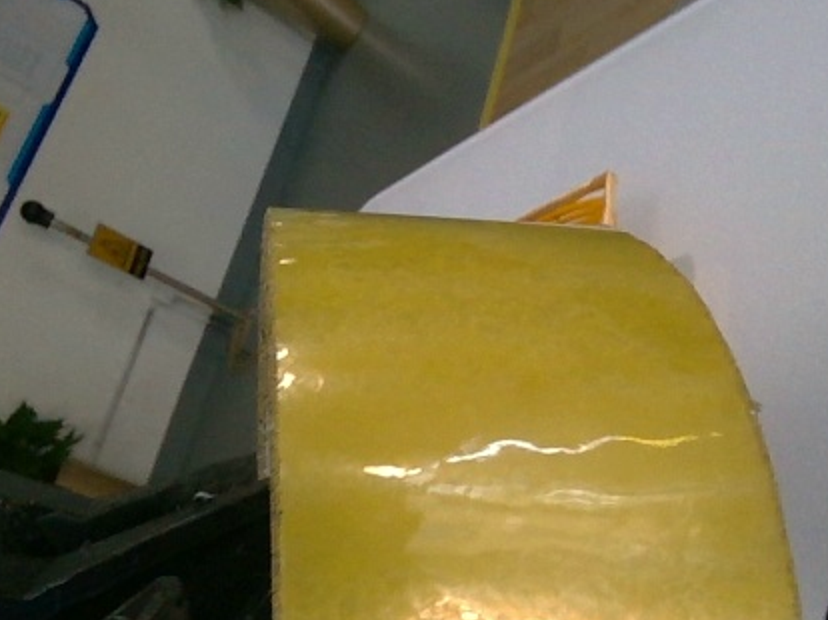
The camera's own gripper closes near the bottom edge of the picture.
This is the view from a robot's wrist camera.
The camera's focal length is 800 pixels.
Input: From where the fingers are now, what move reaches the tape? Give all three directions.
Output: 0.2 cm to the left, 1.7 cm up, 1.2 cm back
